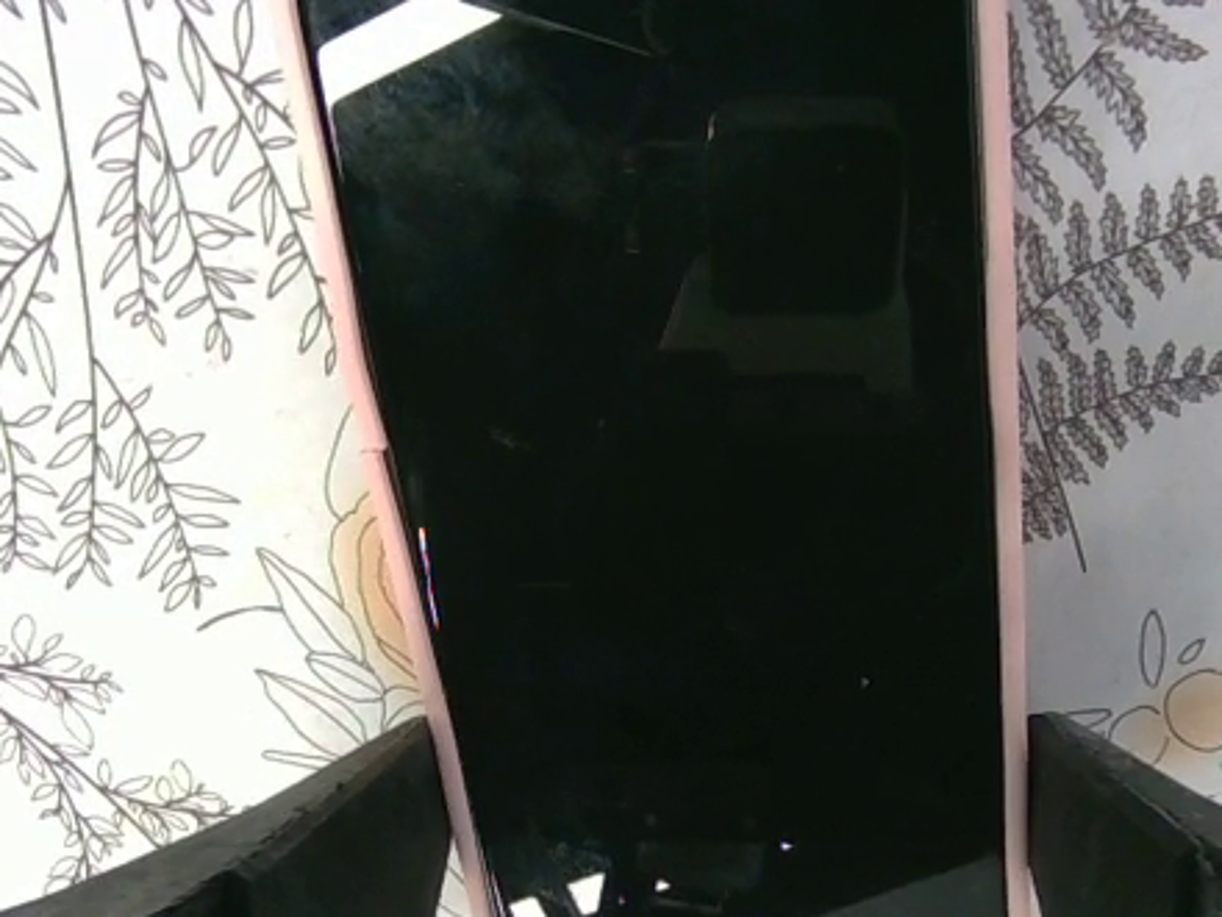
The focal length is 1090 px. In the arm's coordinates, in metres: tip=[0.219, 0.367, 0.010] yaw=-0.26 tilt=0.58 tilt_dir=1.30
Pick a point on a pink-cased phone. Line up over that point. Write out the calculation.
Pink-cased phone: pixel (387, 504)
Spot straight below the gripper: (728, 748)
Error right in the picture ≈ -0.041 m
Error up in the picture ≈ 0.037 m
Picture right, in the arm's axes = (cos(yaw), sin(yaw)) = (cos(-0.26), sin(-0.26)) = (0.966, -0.257)
Picture up, in the arm's axes = (-sin(yaw), cos(yaw)) = (0.257, 0.966)
Move = error right · picture right + error up · picture up = -0.041 · (0.966, -0.257) + 0.037 · (0.257, 0.966) = (-0.030, 0.046) m
Target = tip + move = (0.219, 0.367) + (-0.030, 0.046) = (0.189, 0.413) m
Length of the move = √((-0.030)² + 0.046²) = 0.055 m
Already lined up (within 0.02 m)? 0.055 ≥ 0.02, so no
